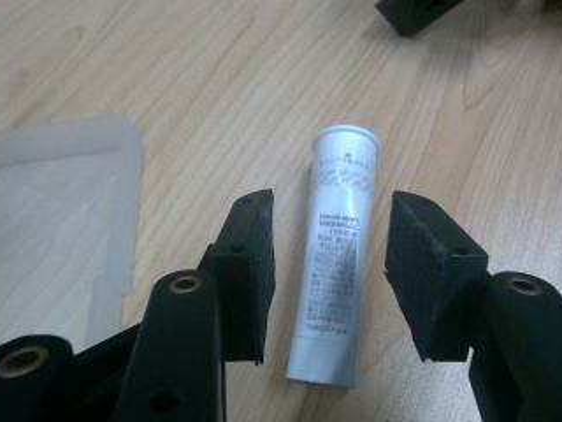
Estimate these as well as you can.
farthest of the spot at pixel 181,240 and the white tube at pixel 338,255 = the spot at pixel 181,240
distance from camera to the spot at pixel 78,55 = 8.4in
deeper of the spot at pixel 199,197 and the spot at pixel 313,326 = the spot at pixel 199,197
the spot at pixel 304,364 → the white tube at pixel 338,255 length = 1.3in
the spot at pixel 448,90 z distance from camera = 7.0in
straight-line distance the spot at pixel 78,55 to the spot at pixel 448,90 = 7.8in
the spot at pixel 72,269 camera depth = 5.9in
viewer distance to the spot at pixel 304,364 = 4.2in
